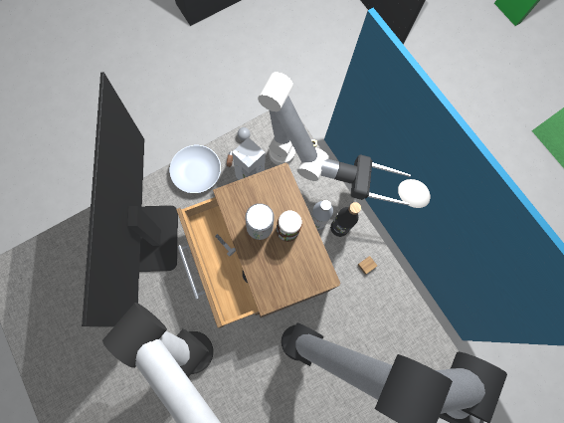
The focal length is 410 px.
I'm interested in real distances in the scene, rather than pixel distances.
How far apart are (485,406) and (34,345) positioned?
1224mm

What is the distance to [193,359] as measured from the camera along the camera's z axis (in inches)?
40.90

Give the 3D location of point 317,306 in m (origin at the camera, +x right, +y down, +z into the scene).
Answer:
(0.109, 0.295, 1.305)

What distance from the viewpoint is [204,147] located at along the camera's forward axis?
139.8 centimetres

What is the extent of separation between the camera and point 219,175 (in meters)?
1.370

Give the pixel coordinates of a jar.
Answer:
(288, 226)

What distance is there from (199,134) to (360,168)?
3.725ft

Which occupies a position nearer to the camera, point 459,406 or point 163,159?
point 459,406

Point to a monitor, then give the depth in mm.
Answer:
(121, 218), 1017 mm

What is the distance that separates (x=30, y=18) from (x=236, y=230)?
2.092 meters

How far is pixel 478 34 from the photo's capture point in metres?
2.361

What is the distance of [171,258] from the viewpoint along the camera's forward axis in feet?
4.297

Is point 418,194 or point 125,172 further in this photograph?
point 418,194

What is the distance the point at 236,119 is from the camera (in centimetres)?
215.4

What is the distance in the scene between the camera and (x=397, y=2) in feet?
7.024

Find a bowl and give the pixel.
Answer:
(195, 168)

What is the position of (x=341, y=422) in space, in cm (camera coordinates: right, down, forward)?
(17.0, 61.2, 121.7)

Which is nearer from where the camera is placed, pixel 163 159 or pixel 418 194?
pixel 418 194

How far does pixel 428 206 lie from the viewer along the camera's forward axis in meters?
1.578

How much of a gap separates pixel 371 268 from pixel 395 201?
0.233 m
